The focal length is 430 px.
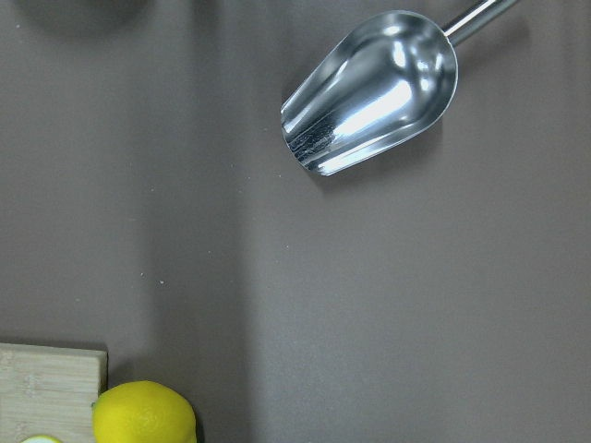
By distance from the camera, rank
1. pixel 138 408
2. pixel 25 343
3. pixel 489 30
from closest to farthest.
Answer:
pixel 138 408, pixel 489 30, pixel 25 343

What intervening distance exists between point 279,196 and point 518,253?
0.715ft

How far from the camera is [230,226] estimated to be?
15.14 inches

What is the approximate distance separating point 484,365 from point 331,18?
337 mm

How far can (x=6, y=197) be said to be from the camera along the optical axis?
390 mm

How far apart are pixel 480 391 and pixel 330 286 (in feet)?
0.546

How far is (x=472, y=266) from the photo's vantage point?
38.0 centimetres

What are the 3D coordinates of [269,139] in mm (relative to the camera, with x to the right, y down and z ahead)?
(-24, -71, 379)

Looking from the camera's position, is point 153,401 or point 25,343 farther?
point 25,343

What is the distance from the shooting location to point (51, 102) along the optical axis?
0.384m

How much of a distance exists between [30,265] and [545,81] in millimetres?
489

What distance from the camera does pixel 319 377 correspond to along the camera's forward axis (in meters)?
0.389

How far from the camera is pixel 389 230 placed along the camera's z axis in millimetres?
380

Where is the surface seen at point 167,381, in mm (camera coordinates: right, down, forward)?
(-119, 149, 394)

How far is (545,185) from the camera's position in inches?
14.71

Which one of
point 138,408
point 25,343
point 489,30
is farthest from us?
point 25,343

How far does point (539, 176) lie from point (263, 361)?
0.295 metres

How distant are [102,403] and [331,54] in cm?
34.1

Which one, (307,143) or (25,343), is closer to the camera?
(307,143)

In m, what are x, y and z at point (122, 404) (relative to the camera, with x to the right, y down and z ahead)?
(-0.142, 0.150, 0.347)

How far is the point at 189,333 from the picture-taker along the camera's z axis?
391 millimetres

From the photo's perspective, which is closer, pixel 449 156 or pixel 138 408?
pixel 138 408

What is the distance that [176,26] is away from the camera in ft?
1.237
